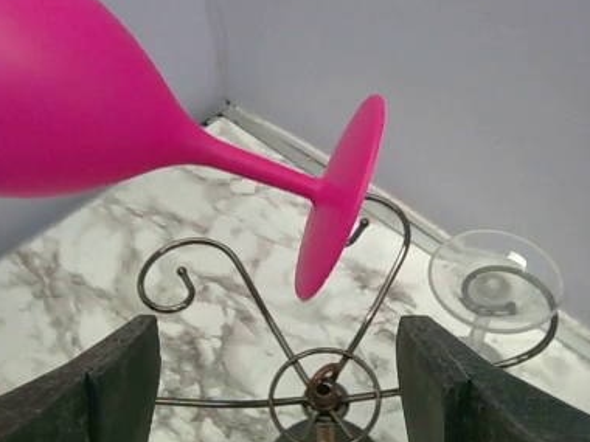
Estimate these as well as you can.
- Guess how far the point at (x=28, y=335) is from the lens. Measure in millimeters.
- Around 718 millimeters.
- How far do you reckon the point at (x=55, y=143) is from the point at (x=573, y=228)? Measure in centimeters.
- Looks like 56.2 centimeters.
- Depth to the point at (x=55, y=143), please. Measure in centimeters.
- 18.0 centimeters.
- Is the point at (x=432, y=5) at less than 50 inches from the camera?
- Yes.
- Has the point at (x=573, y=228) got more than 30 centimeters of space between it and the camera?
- Yes.
